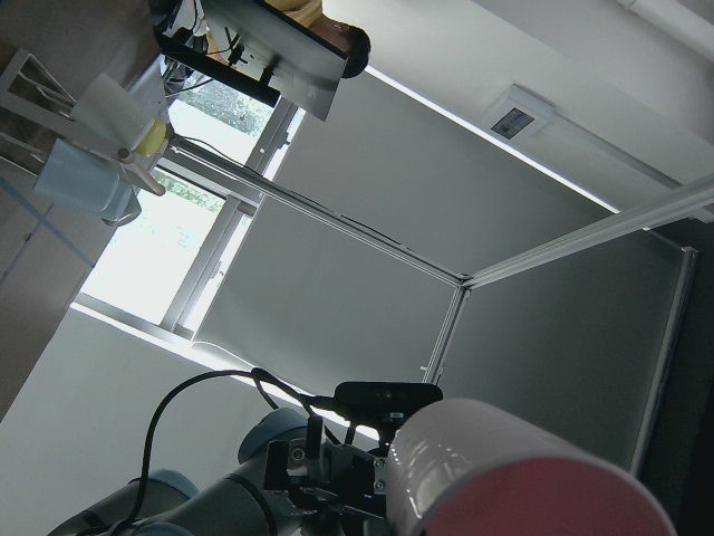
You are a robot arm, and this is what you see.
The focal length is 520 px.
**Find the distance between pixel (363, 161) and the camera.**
284.4 cm

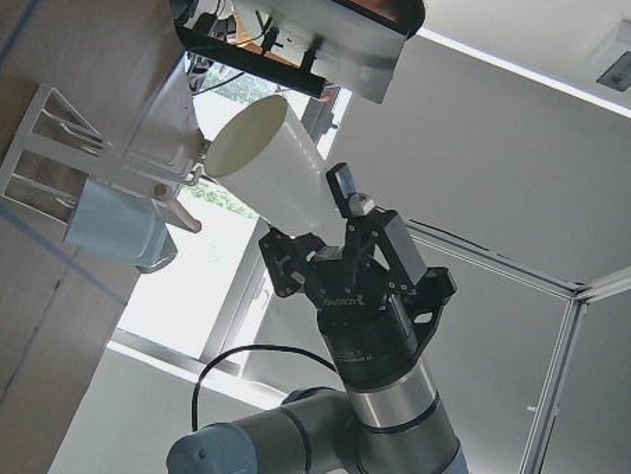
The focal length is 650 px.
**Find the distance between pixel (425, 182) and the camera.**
279.6 cm

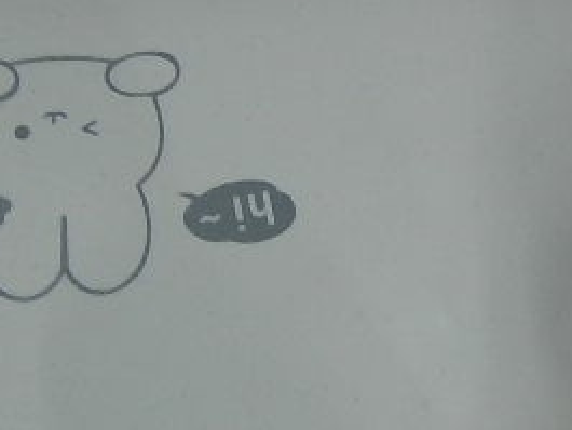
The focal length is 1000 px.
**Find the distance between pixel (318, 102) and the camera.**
26.3 cm

